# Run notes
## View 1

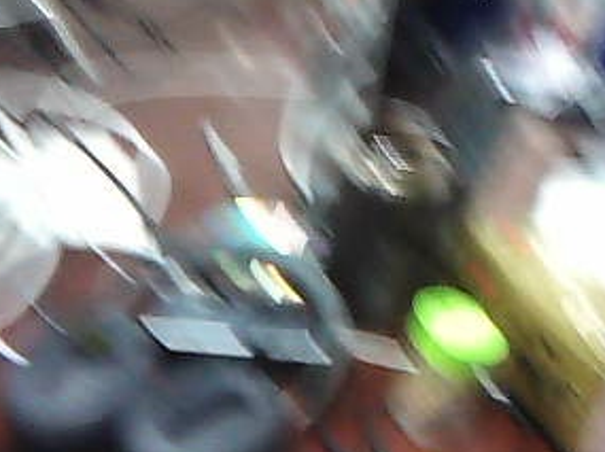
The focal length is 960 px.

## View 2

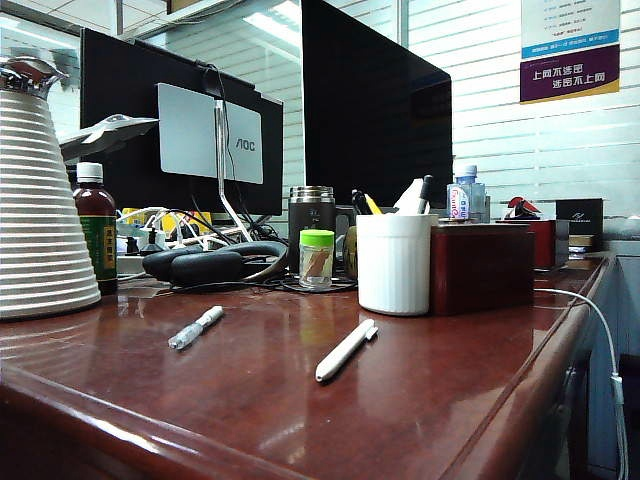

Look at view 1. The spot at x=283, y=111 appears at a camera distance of 1.042 m.
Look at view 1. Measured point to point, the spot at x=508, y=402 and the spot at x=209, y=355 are 0.203 m apart.
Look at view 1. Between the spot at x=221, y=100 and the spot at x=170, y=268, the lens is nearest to the spot at x=170, y=268.
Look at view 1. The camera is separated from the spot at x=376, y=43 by 0.685 m.
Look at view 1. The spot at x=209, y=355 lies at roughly 0.606 m from the camera.
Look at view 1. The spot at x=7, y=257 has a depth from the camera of 0.715 m.
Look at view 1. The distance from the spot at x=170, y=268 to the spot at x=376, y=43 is 0.214 m.
